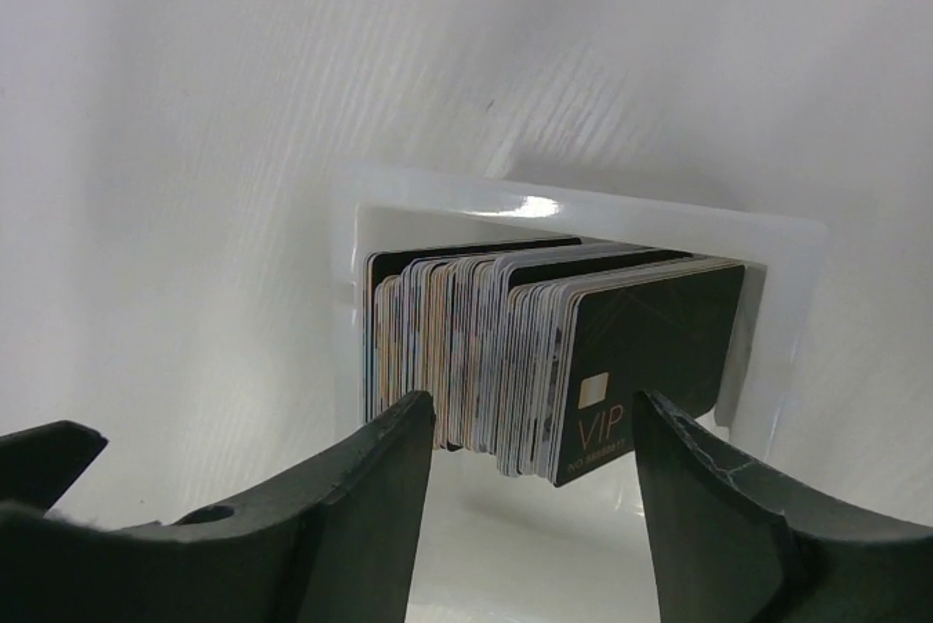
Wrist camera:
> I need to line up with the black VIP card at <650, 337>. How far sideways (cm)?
Roughly 3.3 cm right.
